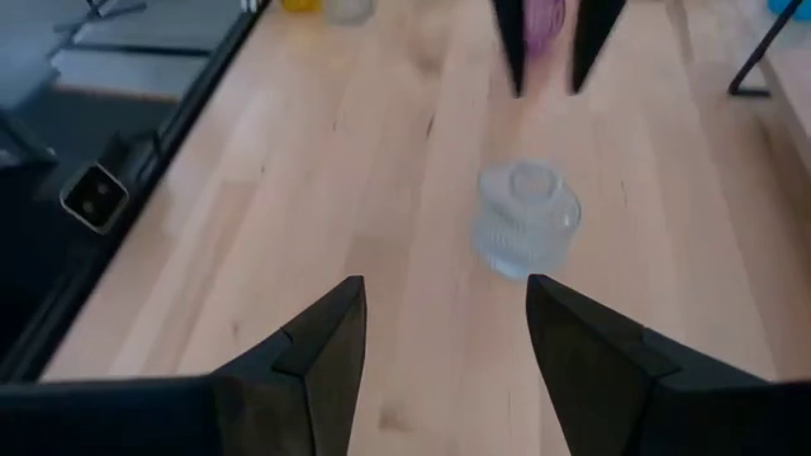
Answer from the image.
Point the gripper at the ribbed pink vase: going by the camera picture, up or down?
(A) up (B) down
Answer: (A) up
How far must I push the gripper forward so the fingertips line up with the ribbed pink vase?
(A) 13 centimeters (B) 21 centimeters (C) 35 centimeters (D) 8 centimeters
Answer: (C) 35 centimeters
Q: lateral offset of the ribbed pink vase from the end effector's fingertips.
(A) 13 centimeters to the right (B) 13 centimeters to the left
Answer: (A) 13 centimeters to the right
